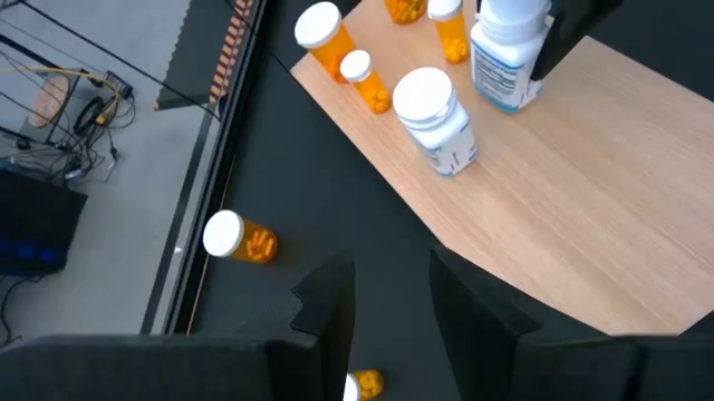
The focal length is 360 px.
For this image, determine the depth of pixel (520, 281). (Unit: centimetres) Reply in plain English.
Seen from the camera, pixel (520, 281) lies at a depth of 25.0 centimetres.
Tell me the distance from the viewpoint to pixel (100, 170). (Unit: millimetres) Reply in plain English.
In camera coordinates, pixel (100, 170) has a depth of 2177 millimetres.
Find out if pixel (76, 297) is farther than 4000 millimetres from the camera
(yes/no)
No
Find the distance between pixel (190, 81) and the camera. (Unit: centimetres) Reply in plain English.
The z-distance from the camera to pixel (190, 81) is 201.5 centimetres.
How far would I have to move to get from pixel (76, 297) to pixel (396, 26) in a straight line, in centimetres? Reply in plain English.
As the crow flies, pixel (76, 297) to pixel (396, 26) is 228.0 centimetres.
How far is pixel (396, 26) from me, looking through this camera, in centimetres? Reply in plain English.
Pixel (396, 26) has a depth from the camera of 37.1 centimetres.
